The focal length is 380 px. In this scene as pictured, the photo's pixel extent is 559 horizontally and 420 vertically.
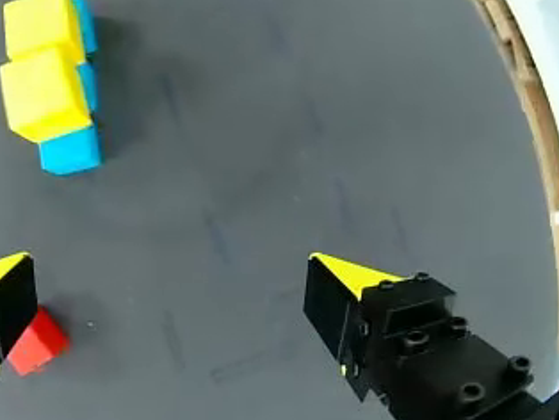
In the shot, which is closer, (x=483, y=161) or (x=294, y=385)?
(x=294, y=385)

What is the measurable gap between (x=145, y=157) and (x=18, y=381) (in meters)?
0.184

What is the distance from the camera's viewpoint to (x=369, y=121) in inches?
9.94

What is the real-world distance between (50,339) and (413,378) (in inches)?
8.01

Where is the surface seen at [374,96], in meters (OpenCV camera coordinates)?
(0.070, -0.076, 0.254)

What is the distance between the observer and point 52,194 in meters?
0.204

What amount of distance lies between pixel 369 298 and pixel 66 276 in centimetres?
19.3

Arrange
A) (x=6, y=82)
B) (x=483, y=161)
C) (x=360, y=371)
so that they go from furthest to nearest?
(x=483, y=161) → (x=6, y=82) → (x=360, y=371)

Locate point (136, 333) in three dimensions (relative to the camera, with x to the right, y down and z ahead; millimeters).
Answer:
(-84, 81, 217)

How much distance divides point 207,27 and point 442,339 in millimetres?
230

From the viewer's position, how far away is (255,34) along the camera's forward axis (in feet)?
0.771

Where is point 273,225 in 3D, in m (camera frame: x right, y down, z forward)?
(-0.004, 0.009, 0.237)

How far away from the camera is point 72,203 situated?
0.681 ft

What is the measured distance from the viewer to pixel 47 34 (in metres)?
0.124

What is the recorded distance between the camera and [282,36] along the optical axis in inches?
9.43

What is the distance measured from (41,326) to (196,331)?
94 millimetres

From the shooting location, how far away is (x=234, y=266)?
9.08 inches

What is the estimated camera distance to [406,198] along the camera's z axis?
0.848 ft

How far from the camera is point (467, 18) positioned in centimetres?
27.9

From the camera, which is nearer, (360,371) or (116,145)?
(360,371)

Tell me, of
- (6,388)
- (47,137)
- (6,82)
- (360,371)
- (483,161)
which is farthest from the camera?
(483,161)

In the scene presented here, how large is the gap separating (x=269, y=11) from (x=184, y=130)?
0.106 metres

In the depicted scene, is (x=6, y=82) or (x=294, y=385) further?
(x=294, y=385)
